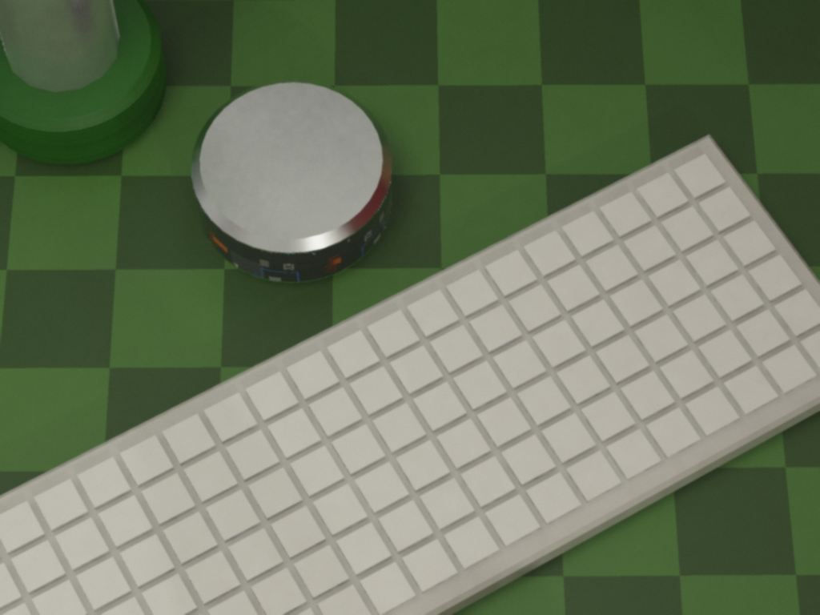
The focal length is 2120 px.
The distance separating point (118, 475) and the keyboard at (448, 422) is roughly 5.3 inches.
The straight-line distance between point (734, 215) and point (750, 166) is 1.6 inches.
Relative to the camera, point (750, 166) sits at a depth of 36.8 inches.
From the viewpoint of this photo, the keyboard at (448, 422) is 33.8 inches away.
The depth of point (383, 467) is 33.4 inches.
